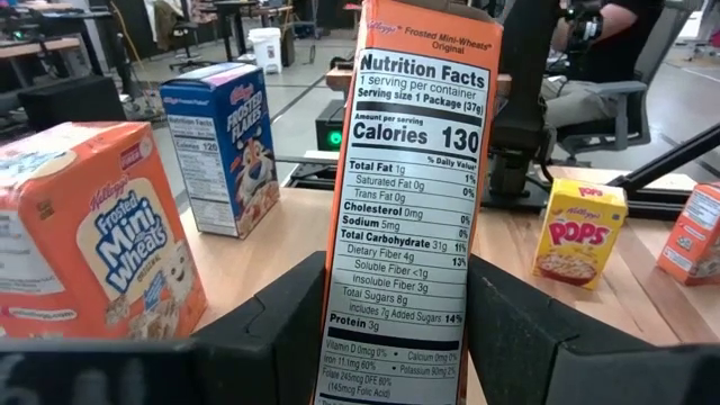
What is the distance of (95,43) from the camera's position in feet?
10.989

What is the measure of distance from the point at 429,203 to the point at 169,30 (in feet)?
21.489

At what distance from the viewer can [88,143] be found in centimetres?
14.5

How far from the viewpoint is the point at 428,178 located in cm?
9.1

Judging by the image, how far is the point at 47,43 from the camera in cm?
277.5

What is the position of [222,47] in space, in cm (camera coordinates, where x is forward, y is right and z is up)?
(606.2, -234.4, 264.2)

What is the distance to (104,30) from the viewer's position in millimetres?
3448

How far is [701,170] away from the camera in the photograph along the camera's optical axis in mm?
2610

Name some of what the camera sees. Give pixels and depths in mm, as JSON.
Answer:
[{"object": "narrow nutrition panel", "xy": [405, 282], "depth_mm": 89}]

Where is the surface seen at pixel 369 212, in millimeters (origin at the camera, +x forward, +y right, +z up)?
(91, 2, -2)

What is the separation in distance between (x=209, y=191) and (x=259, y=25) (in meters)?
6.436

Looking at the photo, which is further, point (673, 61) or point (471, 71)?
point (673, 61)

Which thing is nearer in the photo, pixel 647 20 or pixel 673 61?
pixel 647 20

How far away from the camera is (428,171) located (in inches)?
3.60

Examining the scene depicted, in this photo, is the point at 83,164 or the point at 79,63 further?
the point at 79,63

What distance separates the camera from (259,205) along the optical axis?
0.309m

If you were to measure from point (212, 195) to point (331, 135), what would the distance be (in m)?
1.962

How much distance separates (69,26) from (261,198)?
159.26 inches
